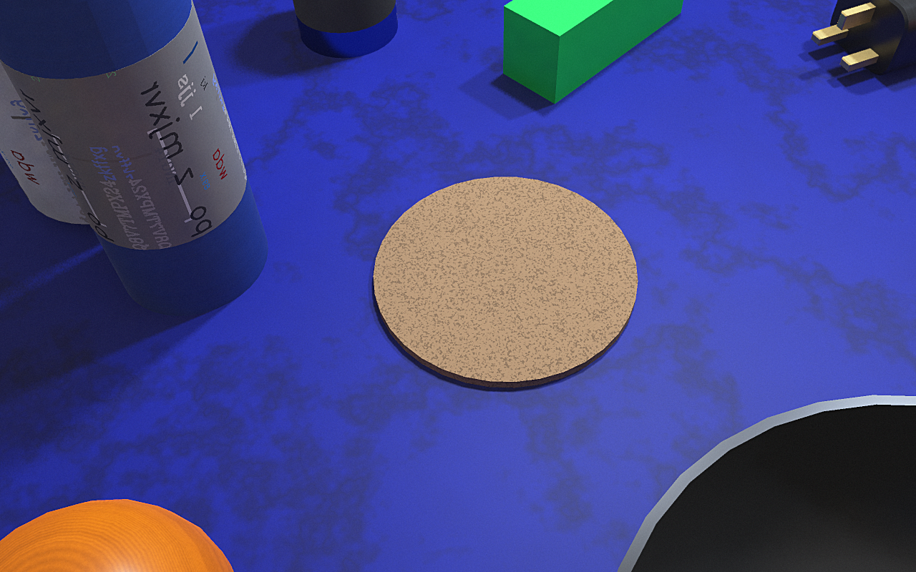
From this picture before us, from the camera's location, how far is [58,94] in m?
0.249

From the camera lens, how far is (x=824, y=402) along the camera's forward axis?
0.775ft

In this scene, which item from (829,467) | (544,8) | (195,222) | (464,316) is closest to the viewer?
(829,467)

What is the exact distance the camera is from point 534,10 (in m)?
0.388

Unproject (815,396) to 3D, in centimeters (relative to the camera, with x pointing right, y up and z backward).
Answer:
(12.7, -3.9, -30.3)

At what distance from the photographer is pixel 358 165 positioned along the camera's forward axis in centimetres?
38.4

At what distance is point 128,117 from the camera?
0.848 ft

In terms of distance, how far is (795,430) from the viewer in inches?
9.31

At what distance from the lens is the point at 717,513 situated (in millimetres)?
240

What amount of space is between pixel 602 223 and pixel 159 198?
0.173 metres

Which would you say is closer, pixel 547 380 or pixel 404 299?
pixel 547 380

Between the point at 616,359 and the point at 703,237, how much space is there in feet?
0.238

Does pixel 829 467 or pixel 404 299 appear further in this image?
pixel 404 299

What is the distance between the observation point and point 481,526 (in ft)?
0.910

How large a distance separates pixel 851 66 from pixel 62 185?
1.159ft

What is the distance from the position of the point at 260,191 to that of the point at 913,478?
27.2cm

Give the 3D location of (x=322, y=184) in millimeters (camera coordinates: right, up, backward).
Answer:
(-60, 45, -377)

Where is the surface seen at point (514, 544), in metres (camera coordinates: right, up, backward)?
(0.018, -0.083, -0.273)

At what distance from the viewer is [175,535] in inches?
8.62

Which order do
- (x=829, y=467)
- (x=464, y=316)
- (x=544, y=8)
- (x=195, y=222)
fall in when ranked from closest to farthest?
(x=829, y=467), (x=195, y=222), (x=464, y=316), (x=544, y=8)

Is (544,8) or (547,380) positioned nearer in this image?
(547,380)

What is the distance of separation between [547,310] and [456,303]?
1.37 inches

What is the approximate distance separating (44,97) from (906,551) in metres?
0.288
